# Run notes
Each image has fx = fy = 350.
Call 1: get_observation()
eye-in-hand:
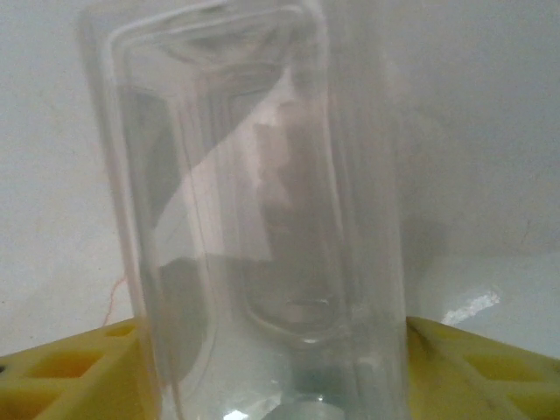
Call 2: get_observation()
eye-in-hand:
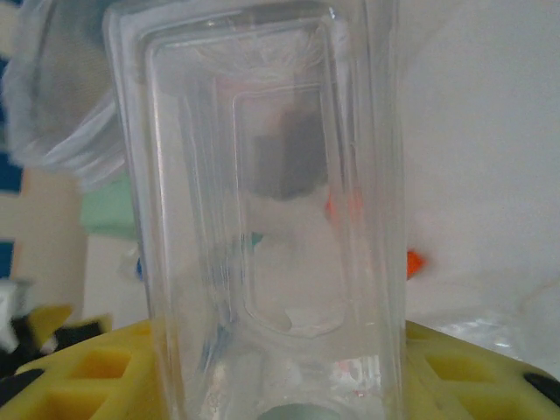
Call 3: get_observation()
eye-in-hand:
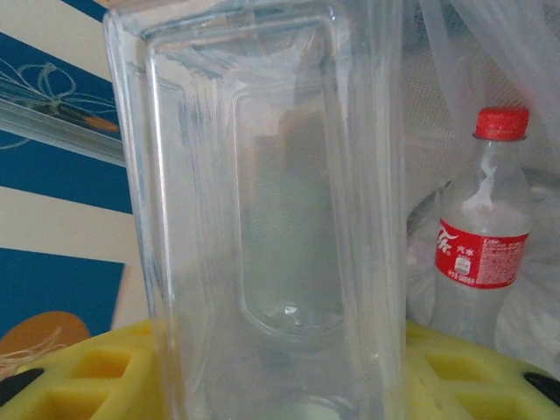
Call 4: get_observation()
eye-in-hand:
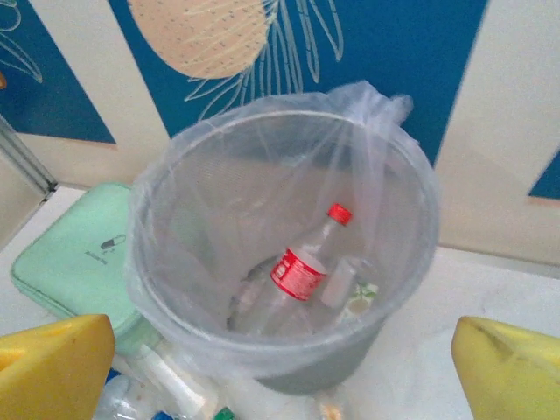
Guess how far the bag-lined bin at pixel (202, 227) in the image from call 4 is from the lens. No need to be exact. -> 16 inches
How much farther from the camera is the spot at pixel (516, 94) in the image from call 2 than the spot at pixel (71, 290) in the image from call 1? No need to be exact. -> 7 inches
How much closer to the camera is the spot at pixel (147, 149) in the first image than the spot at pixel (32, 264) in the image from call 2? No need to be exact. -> 26 inches
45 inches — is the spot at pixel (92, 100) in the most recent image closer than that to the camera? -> Yes
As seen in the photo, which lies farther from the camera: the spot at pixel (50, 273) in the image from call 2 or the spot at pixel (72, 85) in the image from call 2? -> The spot at pixel (50, 273) in the image from call 2
